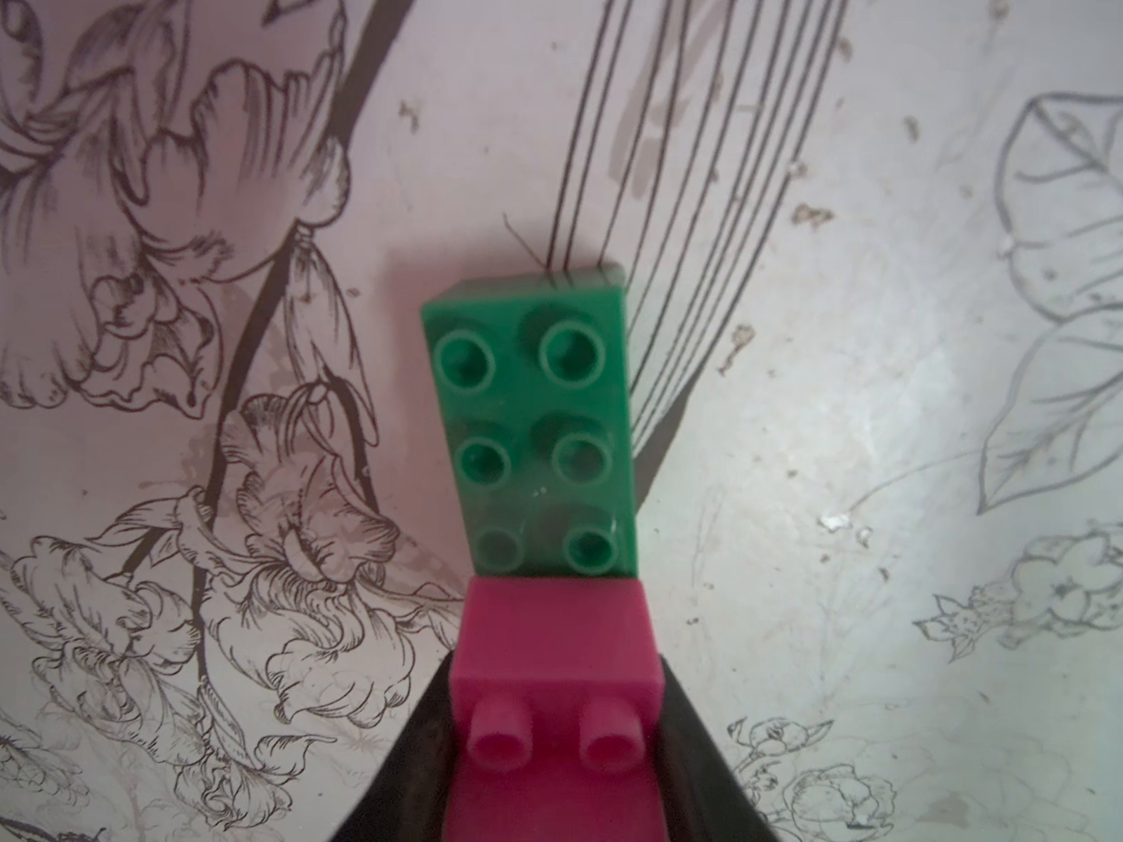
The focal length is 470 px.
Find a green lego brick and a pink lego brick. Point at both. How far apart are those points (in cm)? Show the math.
Green lego brick: at (524, 337), depth ≈ 7.1 cm
Pink lego brick: at (557, 668), depth ≈ 7.1 cm
Offset across the image ≈ 4.7 cm
Depth offset = 7.1 − 7.1 = 0.0 cm
Straight-line distance = √(offset across the image² + depth offset²) = √(4.7² + 0.0²) = 4.7 cm
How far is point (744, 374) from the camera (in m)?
0.088
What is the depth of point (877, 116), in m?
0.070
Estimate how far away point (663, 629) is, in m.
0.114
